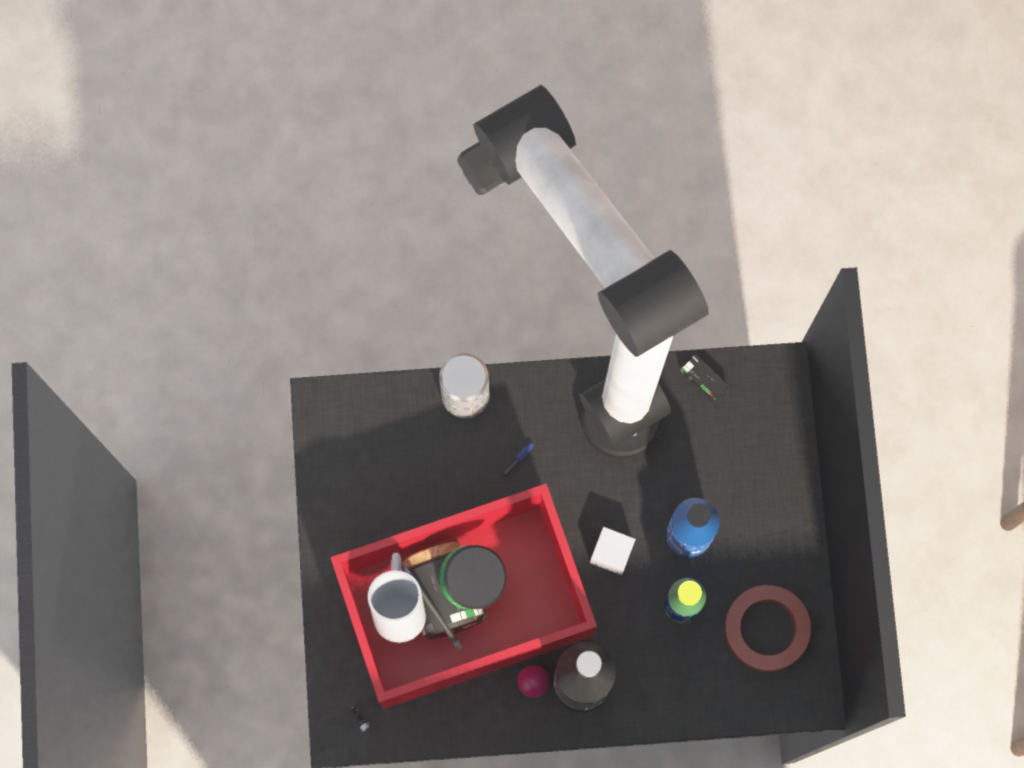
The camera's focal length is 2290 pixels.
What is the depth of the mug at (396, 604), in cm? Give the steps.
Actual size ≈ 9.3 cm
Edges: (388, 572), (406, 640)
Size in the image = √((406 − 388)² + (640 − 572)²) = 70 px
Depth = focal length × actual size ÷ size in the image = 2290 × 9.3 ÷ 70 = 304.2 cm
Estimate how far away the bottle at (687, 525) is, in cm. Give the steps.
Actual size ≈ 5.9 cm
Edges: (672, 517), (713, 538)
Size in the image = √((713 − 672)² + (538 − 517)²) = 46 px
Depth = focal length × actual size ÷ size in the image = 2290 × 5.9 ÷ 46 = 293.7 cm
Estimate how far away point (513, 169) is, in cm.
267.9
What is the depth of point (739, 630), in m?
3.092
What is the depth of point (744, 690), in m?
3.099
